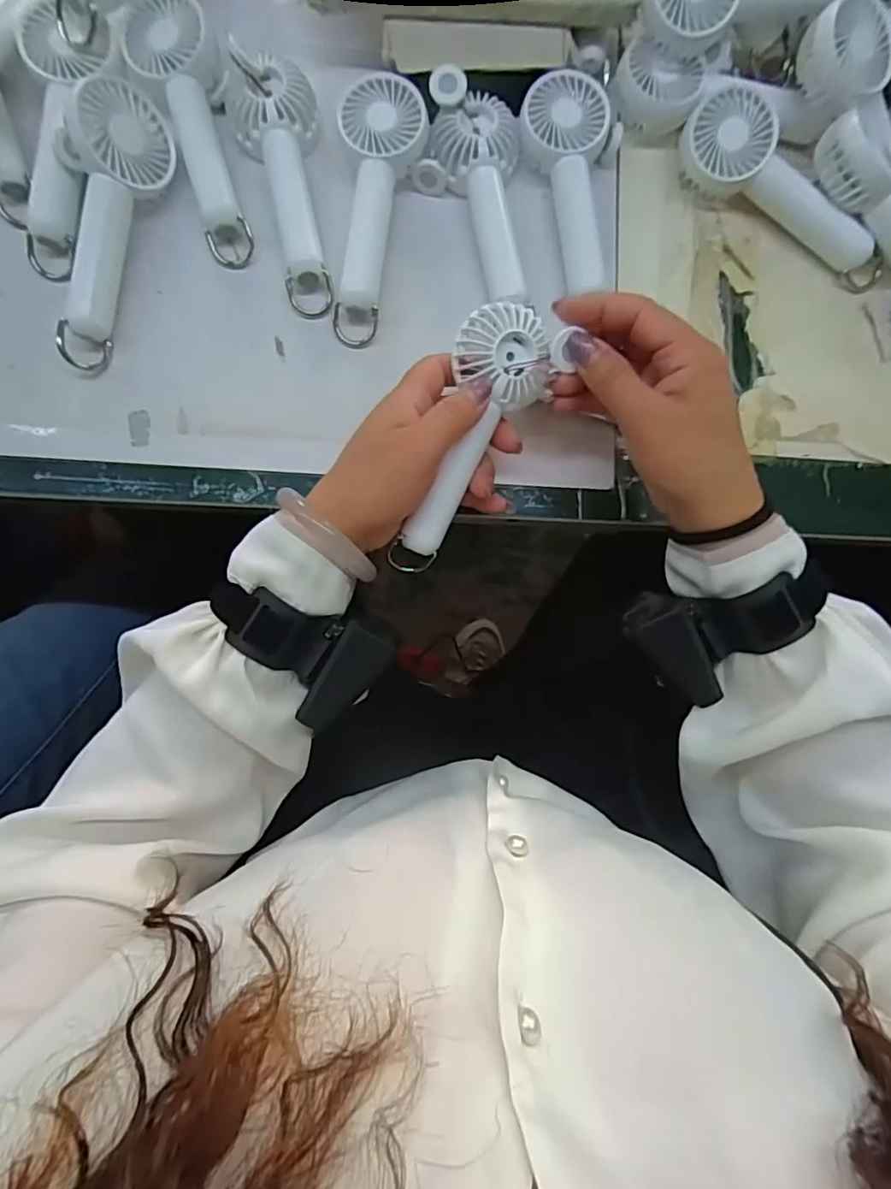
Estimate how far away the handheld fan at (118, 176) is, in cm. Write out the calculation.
Endpoints: (112, 75), (99, 374)
True size ≈ 18.2 cm
Apparent size = sqrt((112 - 99)^2 + (374 - 75)^2) = 299 px
Focal length ≈ 560 px
Distance from the camera = focal length * true size / apparent size = 560 * 18.2 / 299 = 34.1 cm
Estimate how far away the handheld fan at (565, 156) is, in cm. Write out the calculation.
Endpoints: (568, 68), (568, 295)
True size ≈ 15.1 cm
Apparent size = 295 - 68 = 227 px
Distance from the camera = focal length * true size / apparent size = 560 * 15.1 / 227 = 37.3 cm
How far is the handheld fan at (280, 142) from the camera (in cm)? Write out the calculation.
Endpoints: (232, 38), (324, 316)
True size ≈ 18.6 cm
Apparent size = sqrt((324 - 232)^2 + (316 - 38)^2) = 293 px
Distance from the camera = focal length * true size / apparent size = 560 * 18.6 / 293 = 35.5 cm
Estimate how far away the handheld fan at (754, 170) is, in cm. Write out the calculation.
Endpoints: (707, 91), (847, 276)
True size ≈ 15.5 cm
Apparent size = sqrt((847 - 707)^2 + (276 - 91)^2) = 232 px
Distance from the camera = focal length * true size / apparent size = 560 * 15.5 / 232 = 37.4 cm
